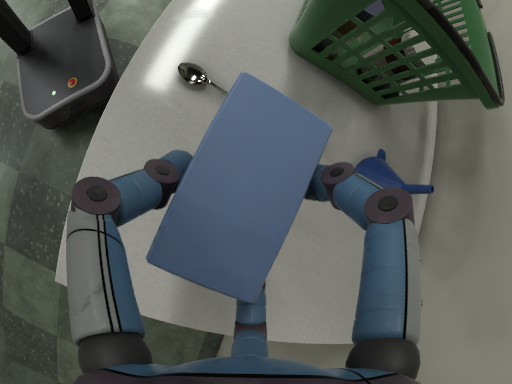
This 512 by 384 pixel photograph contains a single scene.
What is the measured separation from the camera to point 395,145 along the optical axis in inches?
16.57

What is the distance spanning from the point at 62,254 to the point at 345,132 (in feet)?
1.533

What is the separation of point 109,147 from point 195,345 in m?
1.324

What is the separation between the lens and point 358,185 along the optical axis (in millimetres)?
89

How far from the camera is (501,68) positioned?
0.296 meters

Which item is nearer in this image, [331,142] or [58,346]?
[331,142]

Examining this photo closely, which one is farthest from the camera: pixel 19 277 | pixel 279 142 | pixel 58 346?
pixel 58 346

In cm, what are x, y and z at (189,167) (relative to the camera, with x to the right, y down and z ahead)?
(-2.6, -0.9, 9.2)

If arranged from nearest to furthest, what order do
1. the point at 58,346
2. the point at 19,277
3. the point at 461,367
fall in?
the point at 461,367, the point at 19,277, the point at 58,346

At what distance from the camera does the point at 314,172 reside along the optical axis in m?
0.107

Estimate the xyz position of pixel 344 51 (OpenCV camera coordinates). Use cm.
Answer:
(16.2, -25.8, 37.8)

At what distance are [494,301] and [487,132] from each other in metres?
0.331

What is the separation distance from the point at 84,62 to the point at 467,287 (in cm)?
142.8

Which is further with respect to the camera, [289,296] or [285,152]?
[289,296]

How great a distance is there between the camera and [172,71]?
0.294 metres

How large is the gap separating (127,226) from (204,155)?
244mm

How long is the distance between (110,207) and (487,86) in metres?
0.357

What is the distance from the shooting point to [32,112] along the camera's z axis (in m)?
0.707

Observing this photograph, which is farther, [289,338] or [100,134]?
[289,338]

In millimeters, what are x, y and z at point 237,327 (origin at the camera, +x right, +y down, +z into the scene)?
(-10, 74, 119)

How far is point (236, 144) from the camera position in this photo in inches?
3.78

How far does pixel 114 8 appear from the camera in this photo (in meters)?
1.000

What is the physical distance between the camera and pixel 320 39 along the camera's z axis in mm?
283
